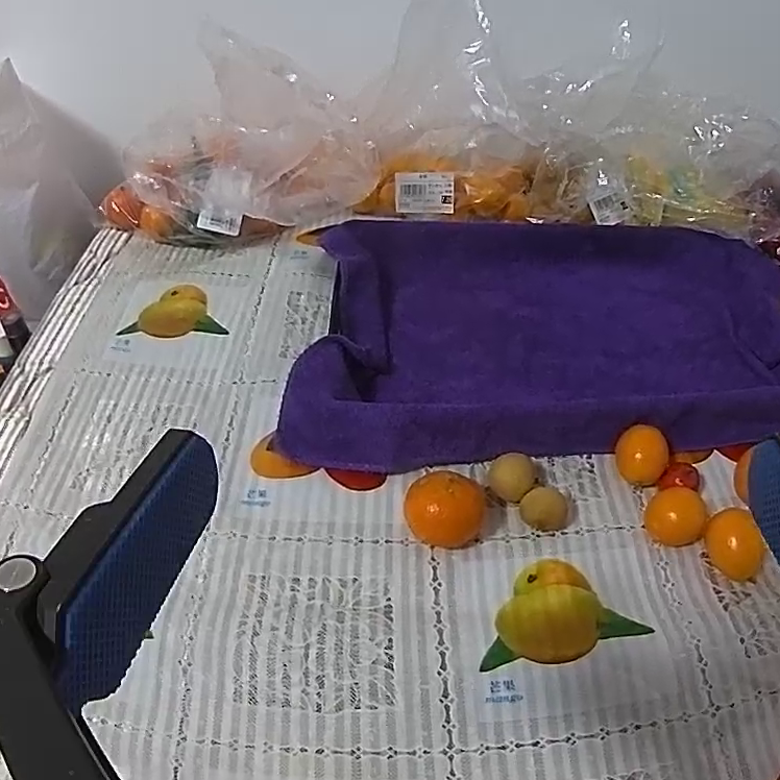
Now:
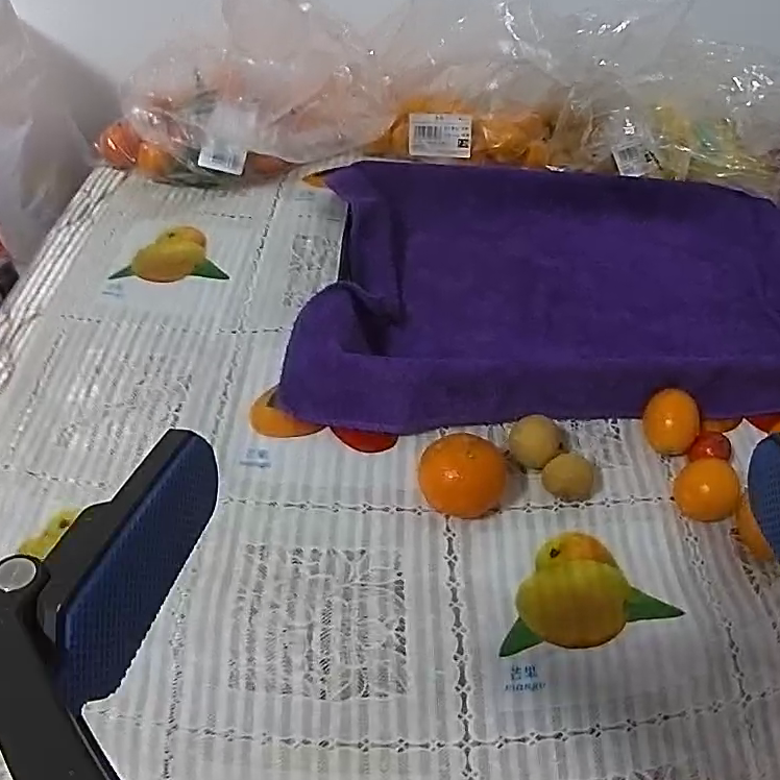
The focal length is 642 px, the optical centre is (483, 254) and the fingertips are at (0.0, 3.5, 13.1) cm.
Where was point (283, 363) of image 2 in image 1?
[279, 410]
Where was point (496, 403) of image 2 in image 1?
[476, 443]
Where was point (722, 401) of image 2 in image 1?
[692, 435]
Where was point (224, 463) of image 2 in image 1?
[227, 499]
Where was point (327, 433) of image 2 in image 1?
[321, 473]
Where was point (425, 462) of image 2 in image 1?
[410, 497]
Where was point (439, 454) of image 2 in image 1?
[422, 489]
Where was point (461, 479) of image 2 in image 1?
[443, 512]
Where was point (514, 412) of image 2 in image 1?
[493, 451]
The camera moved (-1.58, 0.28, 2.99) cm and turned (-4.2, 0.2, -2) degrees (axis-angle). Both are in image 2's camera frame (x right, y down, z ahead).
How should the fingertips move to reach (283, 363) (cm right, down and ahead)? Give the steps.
In image 1: (279, 410)
Lens distortion: small
With the camera's turn undone = (279, 410) rotated by (4.2, -0.2, 2) degrees = (275, 354)
Disparity in y = 354 - 363 = -9 px, too small to triangulate
Estimated depth ≈ 33.6 cm
Right of the camera ≈ -10.9 cm
Down from the camera ≈ 6.0 cm
From the fingertips = (right, down, depth) - fingertips = (-10.9, 6.0, 33.6) - (0.0, 3.5, 13.1) = (-10.9, 2.5, 20.5) cm
Is that point where the fingertips would close? no
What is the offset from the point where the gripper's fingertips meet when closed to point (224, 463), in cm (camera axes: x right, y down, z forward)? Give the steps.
In image 1: (227, 499)
Lens distortion: too large to triangulate
Estimated depth ≈ 29.6 cm
Right of the camera ≈ -13.2 cm
Down from the camera ≈ 10.7 cm
From the fingertips = (right, down, depth) - fingertips = (-13.2, 10.7, 29.6) - (0.0, 3.5, 13.1) = (-13.2, 7.2, 16.5) cm
Is that point where the fingertips would close? no
